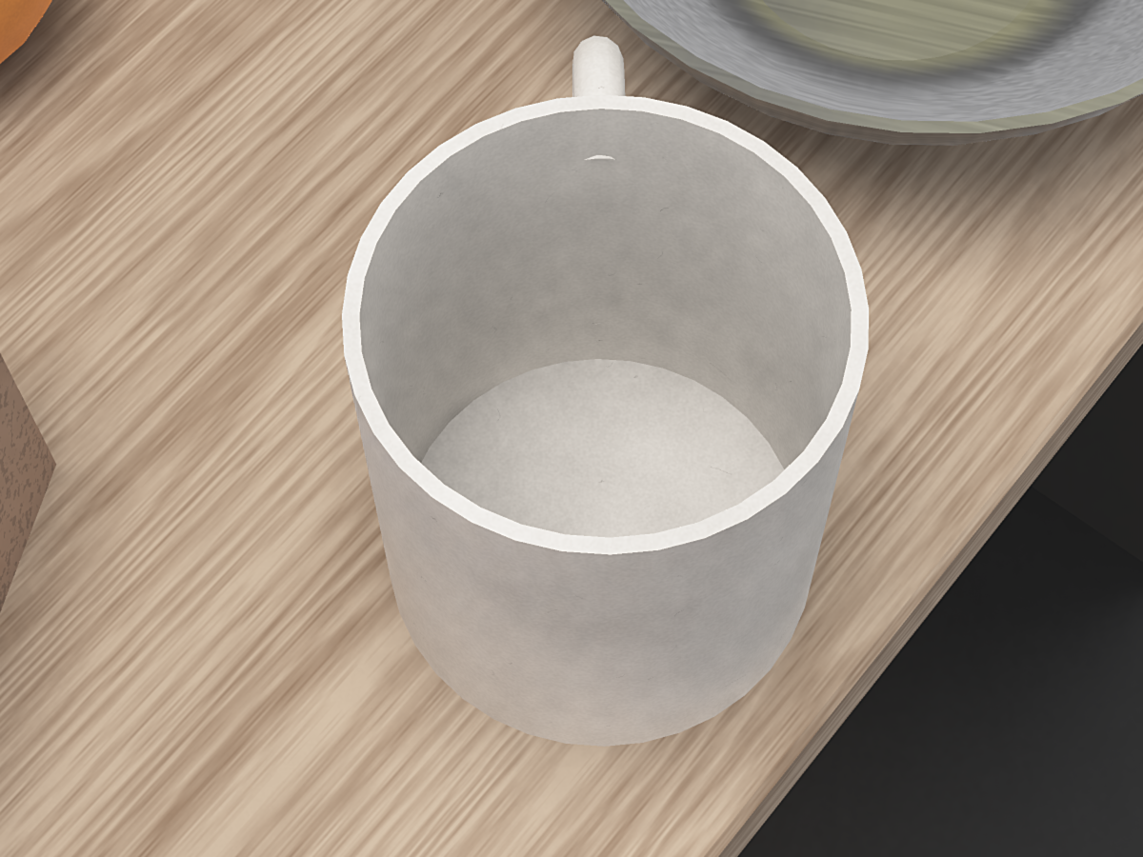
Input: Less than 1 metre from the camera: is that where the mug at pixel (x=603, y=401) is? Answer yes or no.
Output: yes
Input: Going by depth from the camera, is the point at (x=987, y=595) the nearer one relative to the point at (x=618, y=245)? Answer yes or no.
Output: no
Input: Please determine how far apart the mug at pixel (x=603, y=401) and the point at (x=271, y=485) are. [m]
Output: 0.07
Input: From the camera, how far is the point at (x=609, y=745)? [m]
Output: 0.44
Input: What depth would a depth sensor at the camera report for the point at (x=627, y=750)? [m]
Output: 0.44
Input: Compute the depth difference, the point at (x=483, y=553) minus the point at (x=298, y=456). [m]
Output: -0.11
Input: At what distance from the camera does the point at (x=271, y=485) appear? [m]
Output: 0.46
